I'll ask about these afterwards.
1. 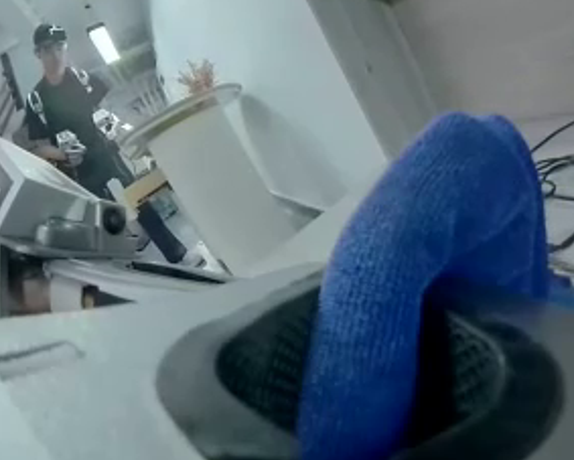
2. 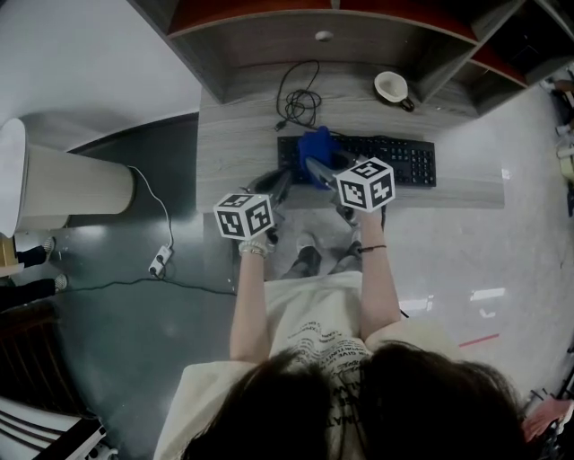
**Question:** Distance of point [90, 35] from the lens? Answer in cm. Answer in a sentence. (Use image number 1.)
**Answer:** That's 282.9 cm.

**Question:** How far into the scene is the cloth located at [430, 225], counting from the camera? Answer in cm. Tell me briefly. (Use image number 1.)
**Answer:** Roughly 6.4 cm from the viewpoint.

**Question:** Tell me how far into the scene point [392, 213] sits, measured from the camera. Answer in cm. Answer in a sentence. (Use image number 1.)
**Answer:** Its depth is about 6.6 cm.

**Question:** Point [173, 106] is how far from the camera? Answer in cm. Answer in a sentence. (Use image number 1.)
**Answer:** I'd say 89.6 cm.

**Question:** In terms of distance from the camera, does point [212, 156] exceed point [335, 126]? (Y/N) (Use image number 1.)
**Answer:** Y.

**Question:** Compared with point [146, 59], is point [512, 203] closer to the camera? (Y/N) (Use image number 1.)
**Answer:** Y.

